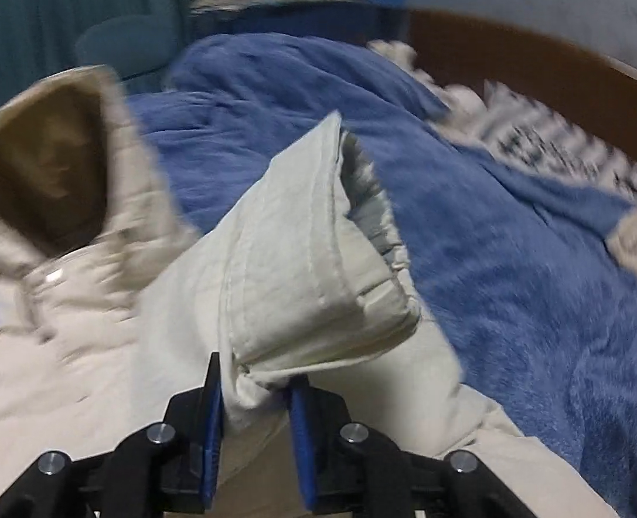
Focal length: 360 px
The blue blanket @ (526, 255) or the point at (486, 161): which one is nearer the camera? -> blue blanket @ (526, 255)
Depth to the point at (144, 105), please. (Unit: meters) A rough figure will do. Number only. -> 0.69
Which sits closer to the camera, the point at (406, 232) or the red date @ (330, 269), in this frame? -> No red date visible.
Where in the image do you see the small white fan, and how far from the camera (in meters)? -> No small white fan in this image.
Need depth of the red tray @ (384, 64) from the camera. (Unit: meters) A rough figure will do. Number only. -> Can't see any red tray.
